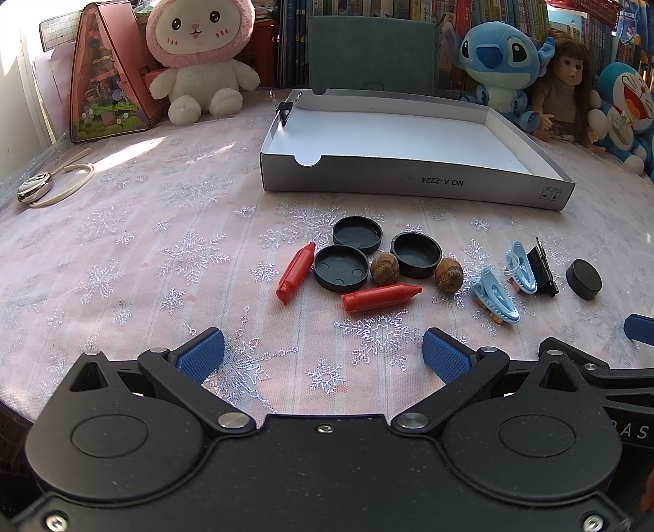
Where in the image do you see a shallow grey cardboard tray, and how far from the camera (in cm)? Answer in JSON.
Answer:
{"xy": [413, 186], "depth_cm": 23.8}

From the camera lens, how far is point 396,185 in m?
0.238

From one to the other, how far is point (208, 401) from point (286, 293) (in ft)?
0.327

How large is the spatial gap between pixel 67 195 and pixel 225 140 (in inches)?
8.31

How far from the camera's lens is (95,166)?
30.8 centimetres

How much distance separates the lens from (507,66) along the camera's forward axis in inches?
13.72

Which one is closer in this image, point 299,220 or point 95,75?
point 299,220

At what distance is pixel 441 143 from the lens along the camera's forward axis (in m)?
0.328

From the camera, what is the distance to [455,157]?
30.5 cm

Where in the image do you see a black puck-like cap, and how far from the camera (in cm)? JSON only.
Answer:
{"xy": [584, 279], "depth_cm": 16.7}

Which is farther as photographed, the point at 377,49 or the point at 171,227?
the point at 377,49

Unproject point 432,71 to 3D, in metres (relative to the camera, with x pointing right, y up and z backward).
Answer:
(0.183, 0.318, -0.429)

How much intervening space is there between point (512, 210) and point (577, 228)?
8.5 centimetres

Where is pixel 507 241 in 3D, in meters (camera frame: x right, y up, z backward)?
(0.143, 0.013, -0.210)

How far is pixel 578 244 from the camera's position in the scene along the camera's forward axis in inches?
8.32

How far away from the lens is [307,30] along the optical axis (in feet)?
1.423

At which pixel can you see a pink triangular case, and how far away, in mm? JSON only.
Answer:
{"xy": [105, 74], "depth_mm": 326}

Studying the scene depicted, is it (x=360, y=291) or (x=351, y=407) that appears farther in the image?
(x=360, y=291)

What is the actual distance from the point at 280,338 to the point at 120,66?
1.534ft

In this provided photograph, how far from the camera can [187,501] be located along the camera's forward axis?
3.5 centimetres
